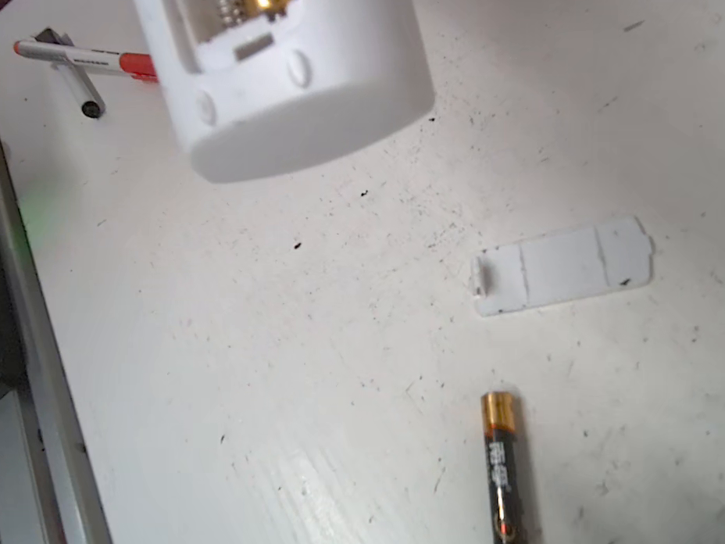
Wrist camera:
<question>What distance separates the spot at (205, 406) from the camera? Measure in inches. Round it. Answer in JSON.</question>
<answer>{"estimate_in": 9}</answer>
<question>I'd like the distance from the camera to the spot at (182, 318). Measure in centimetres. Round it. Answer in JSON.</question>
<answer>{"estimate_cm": 25}</answer>
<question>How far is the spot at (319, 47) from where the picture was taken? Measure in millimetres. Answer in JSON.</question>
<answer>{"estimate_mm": 84}</answer>
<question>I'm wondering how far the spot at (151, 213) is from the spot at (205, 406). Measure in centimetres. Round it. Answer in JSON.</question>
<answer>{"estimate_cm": 11}</answer>
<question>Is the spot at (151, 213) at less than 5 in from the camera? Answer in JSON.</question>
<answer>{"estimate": false}</answer>
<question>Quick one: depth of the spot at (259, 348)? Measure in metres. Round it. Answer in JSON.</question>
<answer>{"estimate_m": 0.22}</answer>
